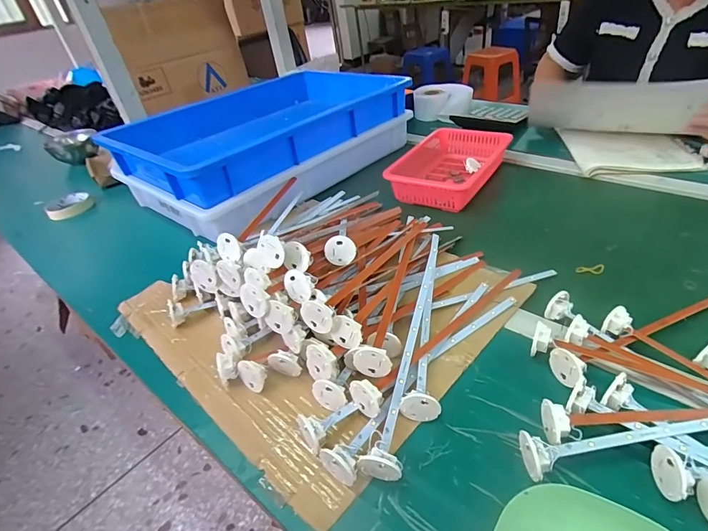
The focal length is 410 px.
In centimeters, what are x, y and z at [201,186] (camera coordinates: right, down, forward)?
(-24.1, -12.6, 67.7)

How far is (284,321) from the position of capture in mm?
442

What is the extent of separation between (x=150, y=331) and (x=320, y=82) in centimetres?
86.5

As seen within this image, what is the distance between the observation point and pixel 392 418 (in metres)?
0.39

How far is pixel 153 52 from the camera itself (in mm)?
1184

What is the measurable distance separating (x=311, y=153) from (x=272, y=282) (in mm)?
385

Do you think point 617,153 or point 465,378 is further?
point 617,153

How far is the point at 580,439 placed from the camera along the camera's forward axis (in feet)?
1.11

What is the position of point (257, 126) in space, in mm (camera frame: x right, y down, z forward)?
(-241, -353, 1069)

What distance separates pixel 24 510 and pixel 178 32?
1.50 meters

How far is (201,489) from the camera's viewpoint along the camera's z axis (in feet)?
4.05

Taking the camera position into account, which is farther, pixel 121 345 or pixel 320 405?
pixel 121 345

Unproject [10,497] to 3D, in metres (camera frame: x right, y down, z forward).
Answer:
(-1.090, 0.741, 1.401)

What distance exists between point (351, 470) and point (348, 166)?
0.65 metres

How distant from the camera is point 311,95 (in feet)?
3.84

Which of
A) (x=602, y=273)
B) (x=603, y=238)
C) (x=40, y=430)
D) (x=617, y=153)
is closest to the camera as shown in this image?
(x=602, y=273)

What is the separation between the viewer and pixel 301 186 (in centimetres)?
77.7

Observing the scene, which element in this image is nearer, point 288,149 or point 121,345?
point 121,345

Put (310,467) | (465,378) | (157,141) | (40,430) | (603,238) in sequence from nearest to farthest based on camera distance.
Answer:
(310,467) → (465,378) → (603,238) → (157,141) → (40,430)

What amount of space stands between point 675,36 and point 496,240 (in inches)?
29.64

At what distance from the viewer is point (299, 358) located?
1.541ft

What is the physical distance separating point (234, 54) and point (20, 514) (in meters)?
1.54

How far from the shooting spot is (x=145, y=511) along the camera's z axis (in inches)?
47.90
